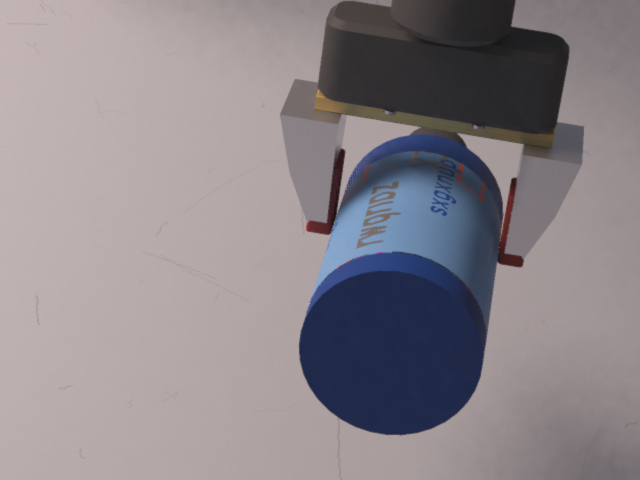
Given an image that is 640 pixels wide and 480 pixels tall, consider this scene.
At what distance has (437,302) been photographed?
0.738m

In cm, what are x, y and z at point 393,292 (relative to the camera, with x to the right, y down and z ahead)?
(2.6, 1.8, 73.8)

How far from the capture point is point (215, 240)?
3.217 feet

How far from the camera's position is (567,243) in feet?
3.493

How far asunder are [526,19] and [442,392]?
0.492 meters

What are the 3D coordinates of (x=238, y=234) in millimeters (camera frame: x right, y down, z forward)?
(-38, -3, 989)

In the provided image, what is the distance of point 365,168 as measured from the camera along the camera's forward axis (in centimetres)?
84.0

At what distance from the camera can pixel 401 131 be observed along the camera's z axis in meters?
1.088

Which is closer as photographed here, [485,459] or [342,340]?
[342,340]

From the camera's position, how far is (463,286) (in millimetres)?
748

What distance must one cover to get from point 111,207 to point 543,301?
216mm

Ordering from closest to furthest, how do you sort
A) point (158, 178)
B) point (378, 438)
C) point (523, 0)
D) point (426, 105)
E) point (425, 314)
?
point (425, 314), point (426, 105), point (378, 438), point (158, 178), point (523, 0)

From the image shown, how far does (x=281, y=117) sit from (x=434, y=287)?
10.3 cm

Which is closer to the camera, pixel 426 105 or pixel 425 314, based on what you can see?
pixel 425 314

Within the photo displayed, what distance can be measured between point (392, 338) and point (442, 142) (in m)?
0.127

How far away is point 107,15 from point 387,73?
12.79 inches

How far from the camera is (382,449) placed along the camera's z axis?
91.7cm

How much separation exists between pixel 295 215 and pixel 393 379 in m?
0.269

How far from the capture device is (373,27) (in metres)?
0.784

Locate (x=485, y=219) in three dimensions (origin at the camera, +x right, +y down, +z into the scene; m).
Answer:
(0.064, -0.008, 0.813)

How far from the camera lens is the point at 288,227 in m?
1.004

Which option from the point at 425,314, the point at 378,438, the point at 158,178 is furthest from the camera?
the point at 158,178
